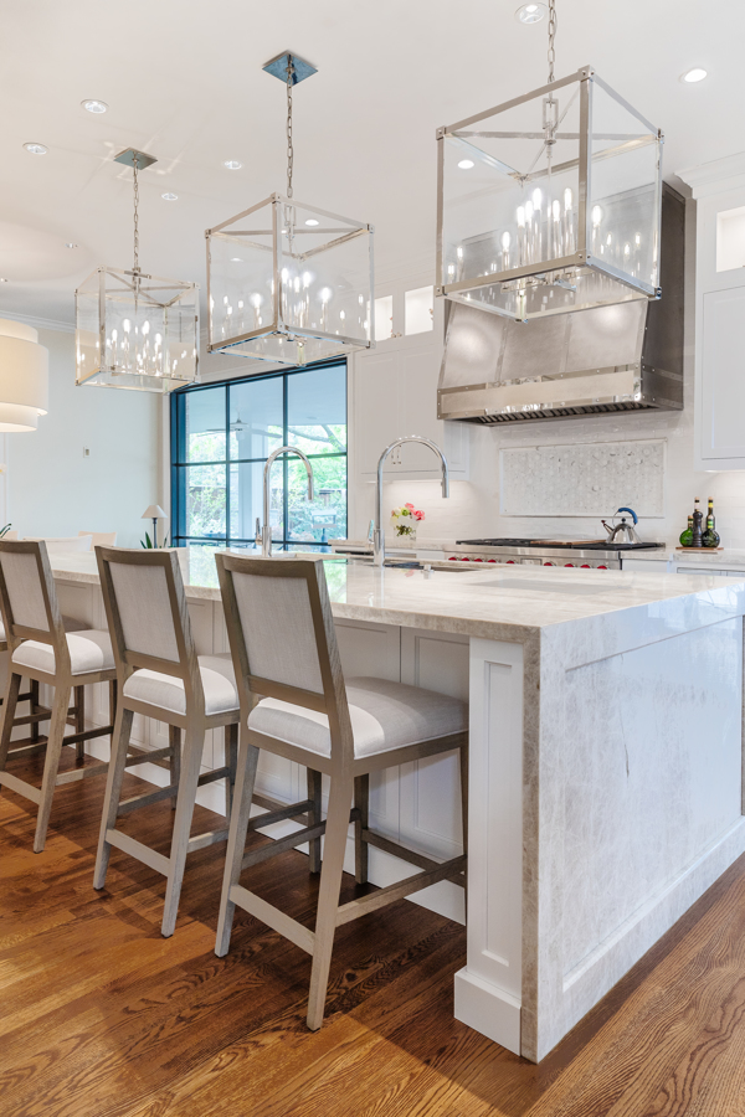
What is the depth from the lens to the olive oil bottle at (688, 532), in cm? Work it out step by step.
Edge pixels: (688, 515), (688, 547)
Real span across the line of sight ≈ 17.7 cm
Apparent span = 547 - 515 = 32 px
Focal length ≈ 760 px
Distance from the camera = focal length · real span / apparent span = 760 · 17.7 / 32 = 420.4 cm
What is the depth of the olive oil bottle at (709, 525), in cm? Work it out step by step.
Edge pixels: (710, 497), (710, 549)
Real span across the line of sight ≈ 28.4 cm
Apparent span = 549 - 497 = 52 px
Distance from the camera = focal length · real span / apparent span = 760 · 28.4 / 52 = 415.1 cm
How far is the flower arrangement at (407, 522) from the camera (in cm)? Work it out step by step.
Edge pixels: (407, 502), (407, 540)
Real span across the line of sight ≈ 29.1 cm
Apparent span = 540 - 502 = 38 px
Distance from the camera = focal length · real span / apparent span = 760 · 29.1 / 38 = 582.0 cm
